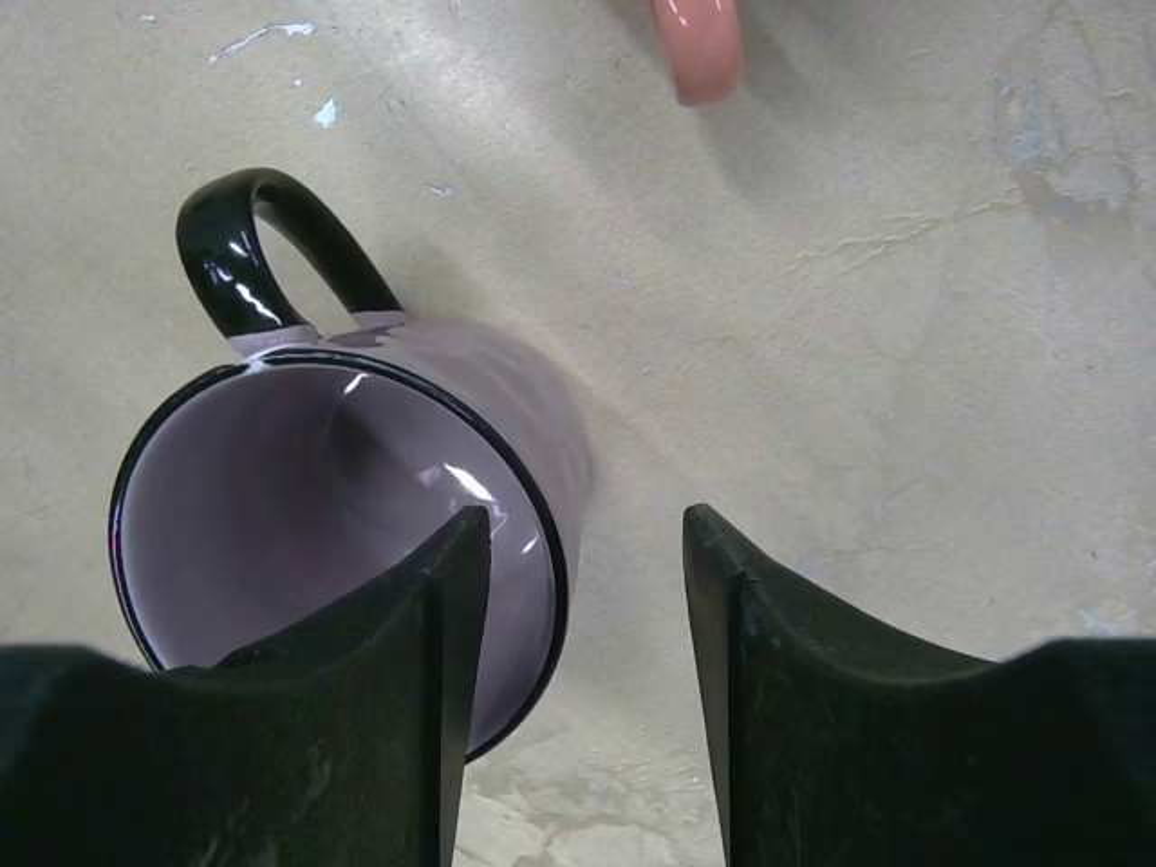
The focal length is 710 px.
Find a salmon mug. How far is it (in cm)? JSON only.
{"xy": [699, 35], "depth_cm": 11.9}
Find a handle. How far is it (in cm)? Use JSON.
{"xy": [230, 275], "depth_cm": 12.6}
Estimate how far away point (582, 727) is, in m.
0.237
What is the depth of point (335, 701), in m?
0.061
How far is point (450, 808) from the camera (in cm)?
10.9
